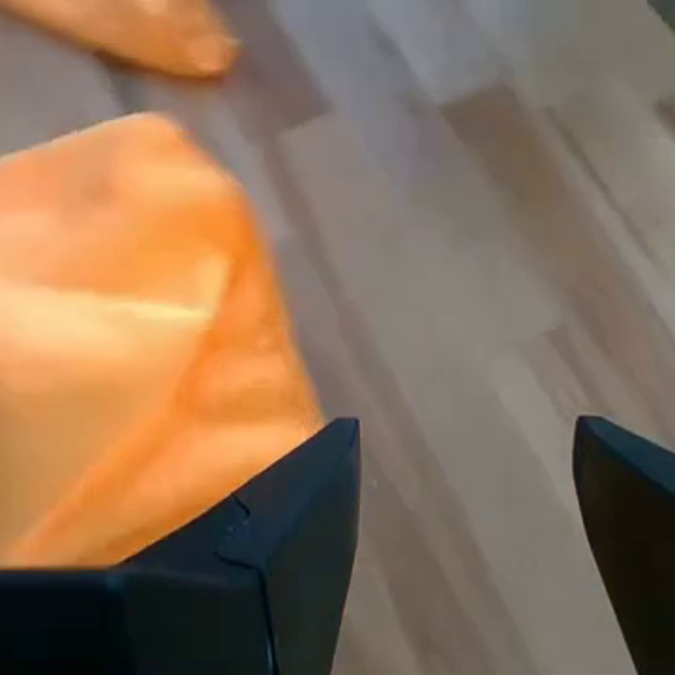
**Question:** Which way is the orange towel located at (59, 385) from the gripper, left or right?
**Answer:** Easy: left.

**Question:** If the gripper moves 0.03 m in the direction it points, is it still short of the orange towel located at (59, 385), or not? (yes/no)
**Answer:** yes

